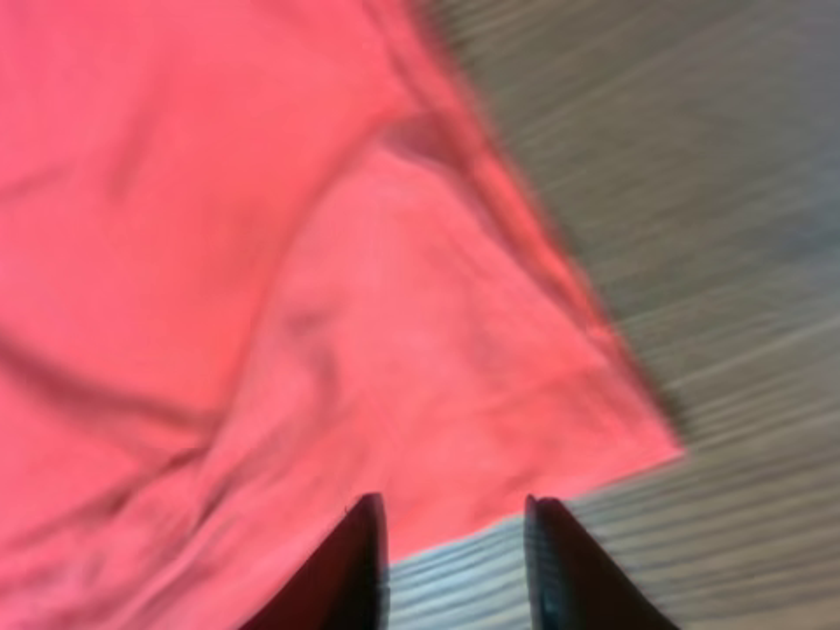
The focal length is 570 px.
1. Tell me the along-axis distance from the gripper's tips to the red fabric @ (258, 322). Round it.
approx. 12 centimetres
2. gripper to the red fabric: go left or go right?
left
